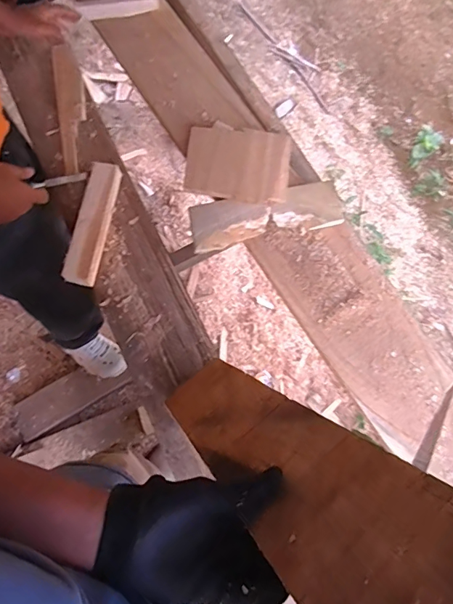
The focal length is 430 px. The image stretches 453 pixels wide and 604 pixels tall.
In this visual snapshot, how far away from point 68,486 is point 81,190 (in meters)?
0.619

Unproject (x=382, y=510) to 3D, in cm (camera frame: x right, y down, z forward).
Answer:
(10.2, 13.7, 28.3)

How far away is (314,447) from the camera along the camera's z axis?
0.382 meters

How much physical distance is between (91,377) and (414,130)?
1.972 metres

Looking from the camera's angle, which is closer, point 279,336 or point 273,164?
point 273,164

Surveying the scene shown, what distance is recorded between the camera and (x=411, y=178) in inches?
88.12

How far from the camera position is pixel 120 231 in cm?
83.5

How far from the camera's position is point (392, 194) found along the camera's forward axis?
2.237m

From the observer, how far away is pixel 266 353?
154.2cm

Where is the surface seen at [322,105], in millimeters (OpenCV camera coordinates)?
(494, -1009, 2223)

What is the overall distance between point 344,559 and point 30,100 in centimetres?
97.6

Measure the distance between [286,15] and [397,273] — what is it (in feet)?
4.832

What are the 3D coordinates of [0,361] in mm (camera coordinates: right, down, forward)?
(-732, 194, 1401)

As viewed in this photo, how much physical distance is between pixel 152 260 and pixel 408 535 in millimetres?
658

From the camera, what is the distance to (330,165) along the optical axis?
219.5 cm

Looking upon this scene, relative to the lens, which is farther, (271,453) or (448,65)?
(448,65)

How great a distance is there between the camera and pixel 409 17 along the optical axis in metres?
2.337

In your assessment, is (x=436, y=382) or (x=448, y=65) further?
(x=448, y=65)

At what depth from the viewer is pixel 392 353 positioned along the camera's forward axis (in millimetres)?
786

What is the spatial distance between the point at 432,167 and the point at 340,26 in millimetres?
891

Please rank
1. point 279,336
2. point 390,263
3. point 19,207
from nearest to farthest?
point 19,207
point 279,336
point 390,263

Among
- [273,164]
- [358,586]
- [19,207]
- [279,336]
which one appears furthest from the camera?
[279,336]

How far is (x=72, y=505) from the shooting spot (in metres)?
0.347
